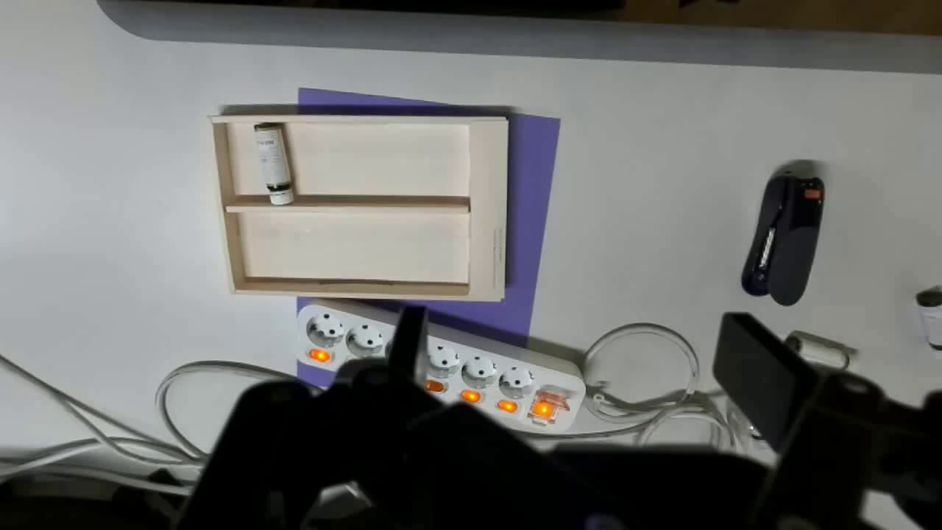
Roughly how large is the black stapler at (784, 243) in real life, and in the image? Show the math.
Physical size ≈ 13.8 cm
Edges: (770, 296), (806, 161)
Size in the image = √((806 − 770)² + (296 − 161)²) = 140 px
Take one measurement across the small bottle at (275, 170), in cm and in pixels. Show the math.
Physical size ≈ 7.7 cm
Edges: (267, 123), (281, 205)
Size in the image = √((281 − 267)² + (205 − 123)²) = 83 px
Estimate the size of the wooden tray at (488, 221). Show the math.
Physical size ≈ 28.2 cm
Edges: (220, 197), (507, 204)
Size in the image = √((507 − 220)² + (204 − 197)²) = 287 px
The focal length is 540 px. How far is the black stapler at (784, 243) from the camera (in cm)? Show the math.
Distance = focal length × physical size / size in the image = 540 × 13.8 / 140 = 53.2 cm
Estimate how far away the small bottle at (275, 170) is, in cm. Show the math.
Distance = focal length × physical size / size in the image = 540 × 7.7 / 83 = 50.1 cm
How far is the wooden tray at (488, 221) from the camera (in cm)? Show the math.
Distance = focal length × physical size / size in the image = 540 × 28.2 / 287 = 53.1 cm
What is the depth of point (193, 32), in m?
0.491
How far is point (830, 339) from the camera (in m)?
0.601
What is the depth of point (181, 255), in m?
0.573
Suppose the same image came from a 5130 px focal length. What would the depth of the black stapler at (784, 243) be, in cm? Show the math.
Distance = focal length × physical size / size in the image = 5130 × 13.8 / 140 = 505.7 cm
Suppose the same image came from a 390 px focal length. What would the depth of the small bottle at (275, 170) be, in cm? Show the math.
Distance = focal length × physical size / size in the image = 390 × 7.7 / 83 = 36.2 cm
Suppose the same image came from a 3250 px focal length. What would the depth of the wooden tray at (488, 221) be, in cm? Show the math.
Distance = focal length × physical size / size in the image = 3250 × 28.2 / 287 = 319.3 cm
